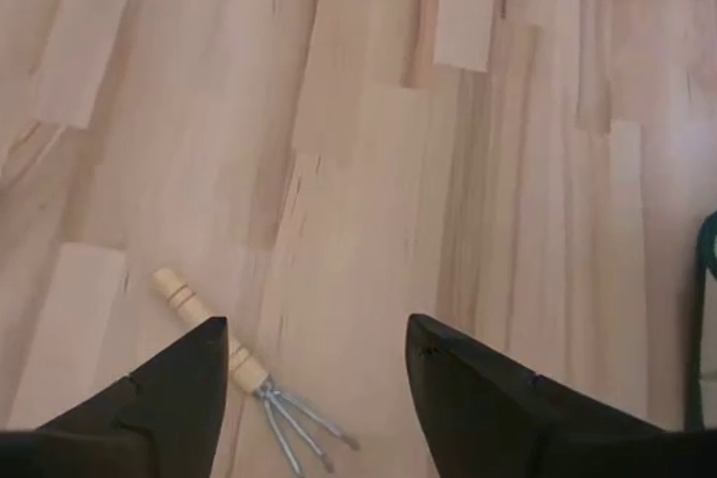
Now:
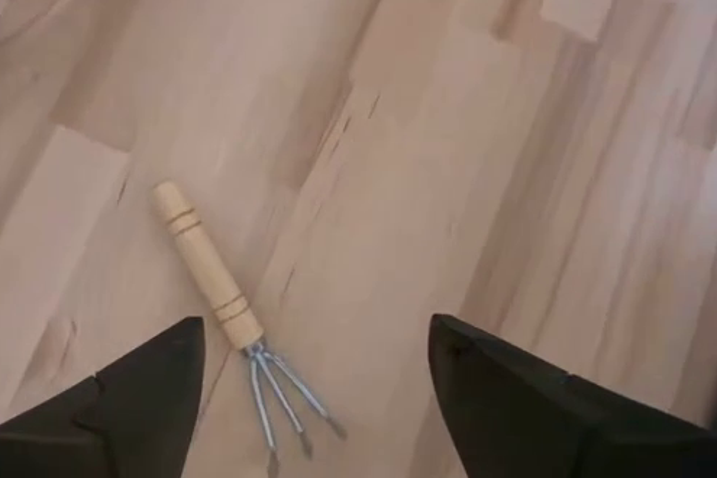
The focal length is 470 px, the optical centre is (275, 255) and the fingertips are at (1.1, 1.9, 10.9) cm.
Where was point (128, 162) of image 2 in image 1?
[126, 259]
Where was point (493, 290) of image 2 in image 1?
[457, 293]
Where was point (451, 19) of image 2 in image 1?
[364, 82]
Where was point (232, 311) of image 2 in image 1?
[238, 361]
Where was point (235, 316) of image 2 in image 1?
[241, 364]
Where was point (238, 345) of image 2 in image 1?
[249, 389]
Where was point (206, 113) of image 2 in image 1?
[182, 204]
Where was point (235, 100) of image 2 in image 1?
[203, 188]
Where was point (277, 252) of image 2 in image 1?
[265, 304]
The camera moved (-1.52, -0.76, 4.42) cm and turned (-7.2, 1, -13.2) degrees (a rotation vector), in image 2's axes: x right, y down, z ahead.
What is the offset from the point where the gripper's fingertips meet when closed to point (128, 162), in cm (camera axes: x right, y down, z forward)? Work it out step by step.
Same point in image 1: (126, 259)
Lens distortion: small
With the camera's turn undone = (126, 259) rotated by (7.2, -1, 13.2) degrees = (125, 164)
Shift in x = 125 - 128 = -3 px, too small to triangulate
Estimated depth ≈ 25.1 cm
Right of the camera = (x - centre x) × depth / focal length = (128 - 275) × 25.1 / 470 = -7.9 cm
Down from the camera = (y - centre y) × depth / focal length = (162 - 255) × 25.1 / 470 = -5.0 cm
From the fingertips = (right, down, depth) - fingertips = (-7.9, -5.0, 25.1) - (1.1, 1.9, 10.9) = (-9.0, -6.9, 14.2) cm
If I closed now, would that point be between the fingertips? no
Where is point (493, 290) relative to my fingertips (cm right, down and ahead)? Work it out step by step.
Same point in image 1: (457, 293)
Lens distortion: small
With the camera's turn undone = (457, 293) rotated by (7.2, -1, 13.2) degrees = (440, 273)
Shift in x = 440 - 493 = -53 px
Pixels from centre = 440 - 275 = 165 px
Depth = (focal length × move right - pixels from centre × move ahead) / shift = (470 × (-1.52) - 165 × 4.42) / (-53) = (-714.4 - 729.3) / (-53) = -1443.7 / (-53) = 27.2 cm
Right of the camera = (x - centre x) × depth / focal length = (493 - 275) × 27.2 / 470 = 12.6 cm
Down from the camera = (y - centre y) × depth / focal length = (290 - 255) × 27.2 / 470 = 2.0 cm
From the fingertips = (right, down, depth) - fingertips = (12.6, 2.0, 27.2) - (1.1, 1.9, 10.9) = (11.5, 0.1, 16.3) cm
If I closed now, would that point be between the fingertips? no
